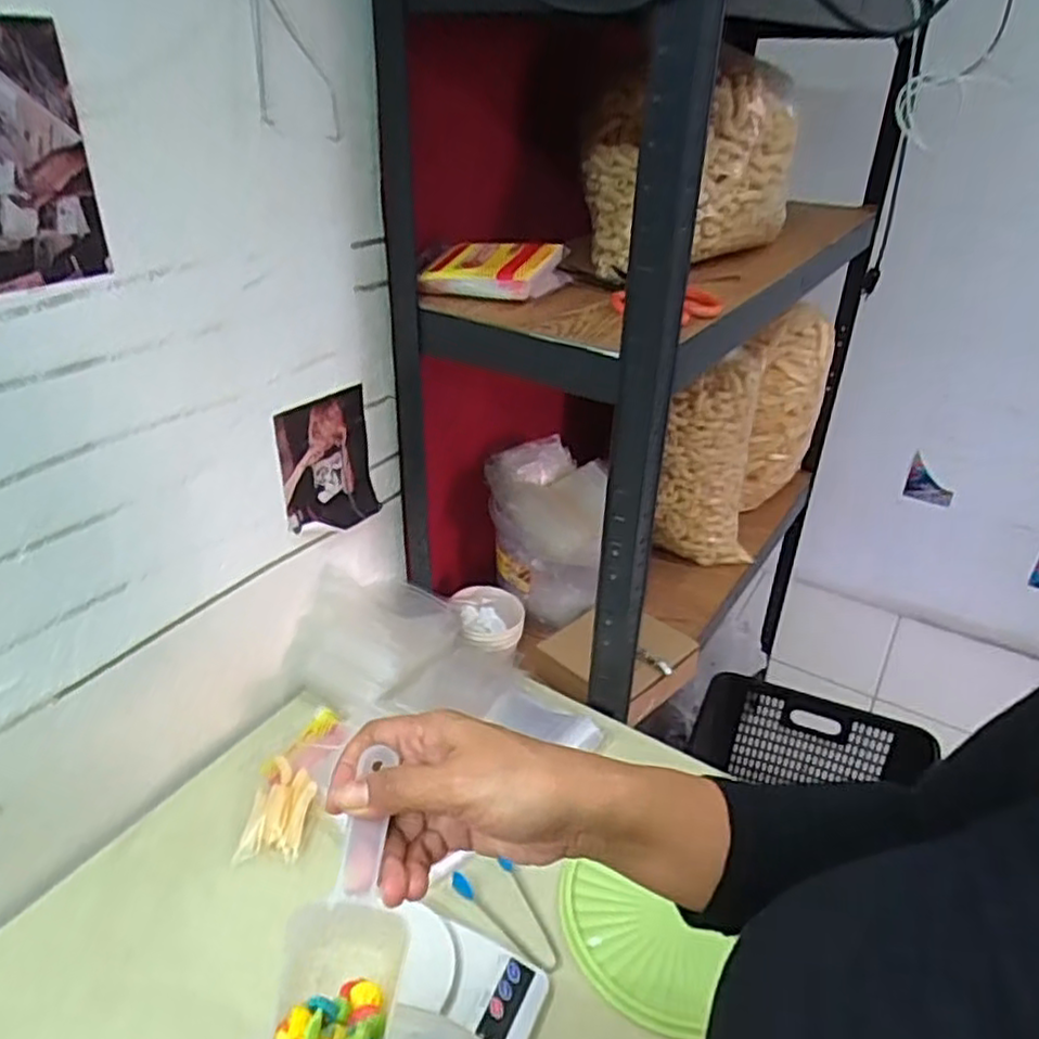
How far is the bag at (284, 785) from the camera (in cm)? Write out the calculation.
Edge pixels: (325, 707), (266, 852)
Real size ~ 15.9 cm
Size in pixels = sqrt((325 - 266)**2 + (852 - 707)**2) = 157 px
Focal length ~ 750 px
Depth = focal length * real size / size in pixels = 750 * 15.9 / 157 = 76.0 cm
